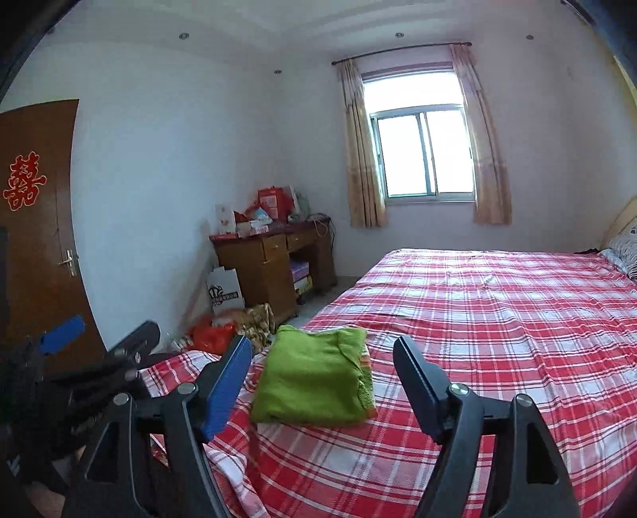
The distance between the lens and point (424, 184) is 210 cm.
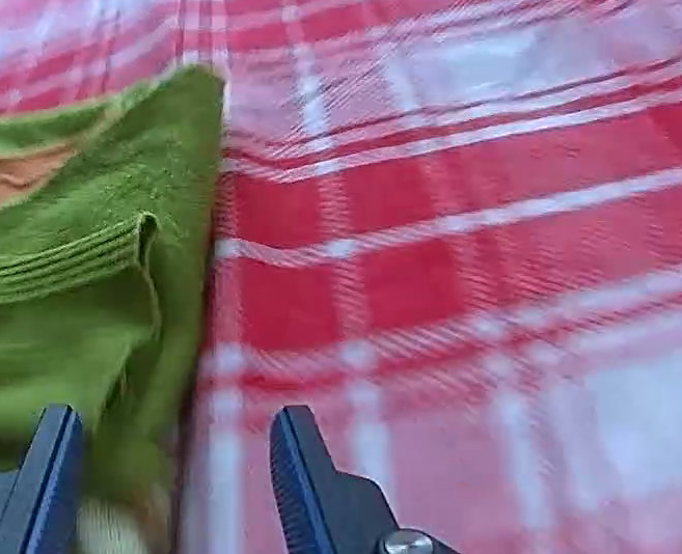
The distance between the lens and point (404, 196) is 21 cm.
